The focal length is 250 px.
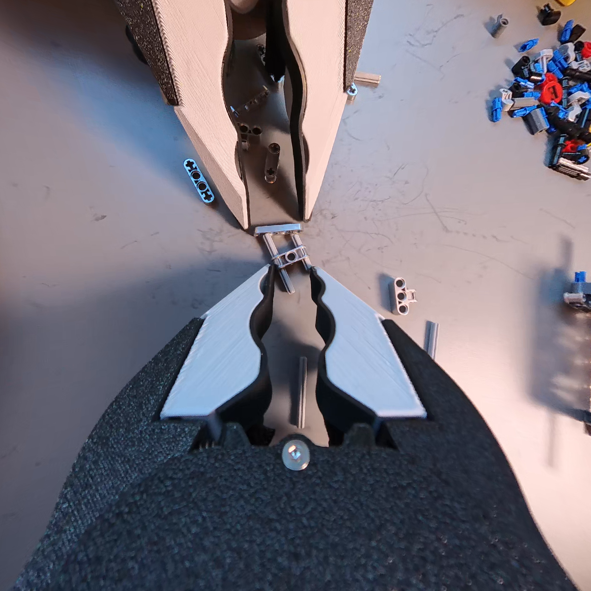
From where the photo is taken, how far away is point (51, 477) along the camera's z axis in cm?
12.9

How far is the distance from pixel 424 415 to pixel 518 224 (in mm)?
187

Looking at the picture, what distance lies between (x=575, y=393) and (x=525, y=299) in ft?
0.222

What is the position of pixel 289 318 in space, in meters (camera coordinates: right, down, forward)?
(-0.004, 0.014, 0.152)

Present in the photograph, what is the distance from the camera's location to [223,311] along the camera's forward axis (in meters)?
0.099

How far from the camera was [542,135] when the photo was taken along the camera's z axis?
0.187 metres

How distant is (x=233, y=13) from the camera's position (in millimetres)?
128

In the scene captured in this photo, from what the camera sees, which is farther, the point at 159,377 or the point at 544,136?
the point at 544,136

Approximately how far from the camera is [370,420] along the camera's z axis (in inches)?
2.49

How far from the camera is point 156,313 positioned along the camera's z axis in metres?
0.145

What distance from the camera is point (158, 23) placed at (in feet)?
0.290

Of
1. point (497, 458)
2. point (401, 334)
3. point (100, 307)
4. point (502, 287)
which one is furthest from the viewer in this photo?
point (502, 287)

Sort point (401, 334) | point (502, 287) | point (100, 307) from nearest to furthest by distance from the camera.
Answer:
point (401, 334)
point (100, 307)
point (502, 287)

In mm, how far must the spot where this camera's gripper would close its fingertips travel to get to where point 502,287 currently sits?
142

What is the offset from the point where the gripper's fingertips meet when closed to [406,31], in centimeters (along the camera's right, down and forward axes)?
(8.4, -18.5, 3.5)

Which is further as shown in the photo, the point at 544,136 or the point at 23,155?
the point at 544,136

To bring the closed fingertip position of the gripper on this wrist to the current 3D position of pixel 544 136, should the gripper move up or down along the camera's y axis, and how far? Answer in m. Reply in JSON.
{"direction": "up", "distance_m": 0.106}

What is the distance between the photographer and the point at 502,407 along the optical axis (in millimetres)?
158

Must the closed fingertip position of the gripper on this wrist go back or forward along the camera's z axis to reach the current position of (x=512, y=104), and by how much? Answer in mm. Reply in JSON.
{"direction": "forward", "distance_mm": 29}

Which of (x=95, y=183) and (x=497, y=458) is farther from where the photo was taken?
(x=95, y=183)

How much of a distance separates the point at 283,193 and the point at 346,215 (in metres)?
0.044

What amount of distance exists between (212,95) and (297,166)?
0.167ft

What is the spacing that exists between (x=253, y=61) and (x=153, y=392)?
216 mm

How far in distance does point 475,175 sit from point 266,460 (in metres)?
0.221

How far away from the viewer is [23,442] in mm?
130

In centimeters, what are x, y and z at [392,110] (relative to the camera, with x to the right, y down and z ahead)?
(7.0, -13.3, 17.8)

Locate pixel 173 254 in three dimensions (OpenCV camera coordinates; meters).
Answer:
(-0.074, -0.025, 0.150)
